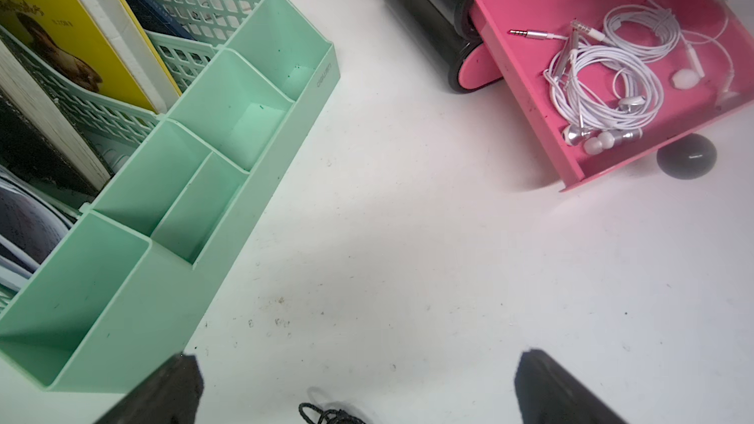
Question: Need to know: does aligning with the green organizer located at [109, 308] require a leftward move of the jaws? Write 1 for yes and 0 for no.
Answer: 1

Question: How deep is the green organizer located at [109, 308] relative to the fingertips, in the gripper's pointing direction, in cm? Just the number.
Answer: 7.6

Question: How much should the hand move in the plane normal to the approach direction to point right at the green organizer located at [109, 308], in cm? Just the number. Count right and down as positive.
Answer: [-14.0, 6.0]

